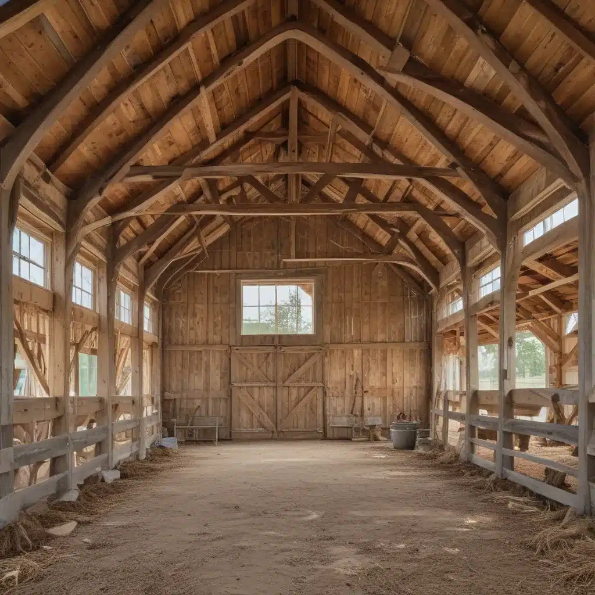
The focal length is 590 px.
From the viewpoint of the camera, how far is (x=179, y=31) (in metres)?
6.87

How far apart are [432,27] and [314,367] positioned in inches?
409

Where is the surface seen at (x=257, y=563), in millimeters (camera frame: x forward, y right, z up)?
(4672, -315, -2111)

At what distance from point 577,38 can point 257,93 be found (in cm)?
575

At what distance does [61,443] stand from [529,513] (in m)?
5.39

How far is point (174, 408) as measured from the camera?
50.8 ft

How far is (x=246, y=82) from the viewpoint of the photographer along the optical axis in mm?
9266

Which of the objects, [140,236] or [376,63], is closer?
[376,63]

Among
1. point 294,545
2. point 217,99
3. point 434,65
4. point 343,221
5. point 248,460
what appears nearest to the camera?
point 294,545

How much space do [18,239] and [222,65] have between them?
349 cm

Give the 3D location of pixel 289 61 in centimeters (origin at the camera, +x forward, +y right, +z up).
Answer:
(937, -13, 374)

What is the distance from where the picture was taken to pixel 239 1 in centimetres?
675

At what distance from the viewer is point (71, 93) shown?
5.91 metres

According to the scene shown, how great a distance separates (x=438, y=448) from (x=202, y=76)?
27.5 ft

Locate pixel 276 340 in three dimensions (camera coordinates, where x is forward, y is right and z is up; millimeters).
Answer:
(15625, -547, -1132)

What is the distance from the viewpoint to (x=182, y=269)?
611 inches

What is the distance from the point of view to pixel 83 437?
26.3 feet

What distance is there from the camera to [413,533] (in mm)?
5625

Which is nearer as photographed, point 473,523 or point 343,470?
point 473,523

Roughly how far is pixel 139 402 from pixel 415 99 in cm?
759

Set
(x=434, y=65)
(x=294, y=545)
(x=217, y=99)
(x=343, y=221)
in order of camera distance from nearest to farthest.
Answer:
(x=294, y=545) → (x=434, y=65) → (x=217, y=99) → (x=343, y=221)

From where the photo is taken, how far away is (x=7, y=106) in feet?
19.1
